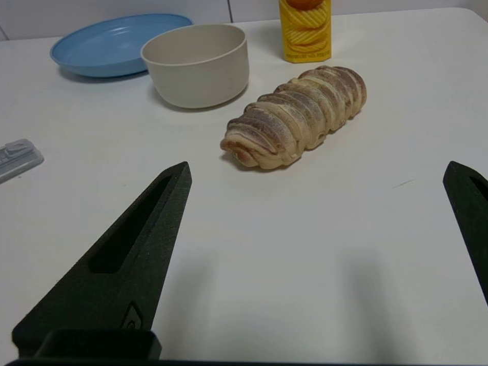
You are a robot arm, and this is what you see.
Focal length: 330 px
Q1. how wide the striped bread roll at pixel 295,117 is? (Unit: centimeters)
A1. Somewhere near 6.2 cm.

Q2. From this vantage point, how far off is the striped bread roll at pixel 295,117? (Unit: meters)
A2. About 0.269 m from the camera.

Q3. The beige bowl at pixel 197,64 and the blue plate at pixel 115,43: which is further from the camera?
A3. The blue plate is the more distant one.

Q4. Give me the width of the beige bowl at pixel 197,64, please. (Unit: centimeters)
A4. Something like 10.2 cm.

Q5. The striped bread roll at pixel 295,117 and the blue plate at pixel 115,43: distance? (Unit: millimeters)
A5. My estimate is 420 mm.

